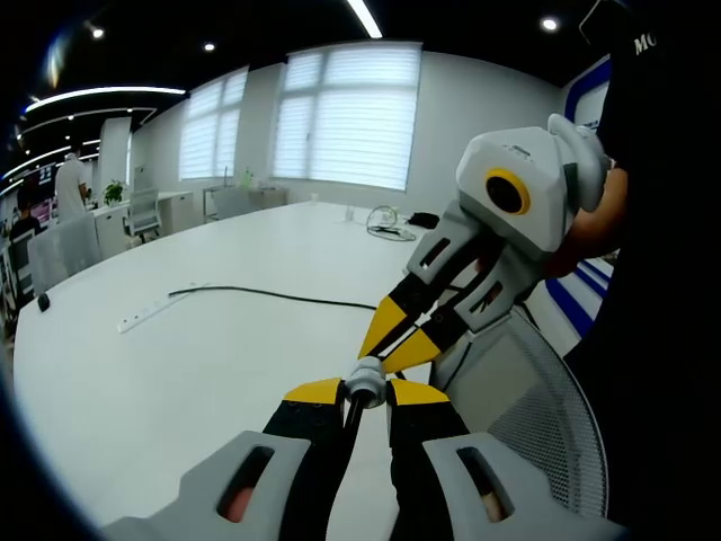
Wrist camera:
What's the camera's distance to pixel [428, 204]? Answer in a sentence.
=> I'd say 2.3 m.
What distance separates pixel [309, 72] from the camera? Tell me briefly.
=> 2.1 m or so.
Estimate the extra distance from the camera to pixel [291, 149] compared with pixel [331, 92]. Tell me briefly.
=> Approximately 0.4 m.
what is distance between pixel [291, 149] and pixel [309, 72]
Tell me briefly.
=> About 1.1 m.
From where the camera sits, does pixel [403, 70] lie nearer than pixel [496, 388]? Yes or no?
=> No
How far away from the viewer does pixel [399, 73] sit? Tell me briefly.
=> Looks like 1.9 m.
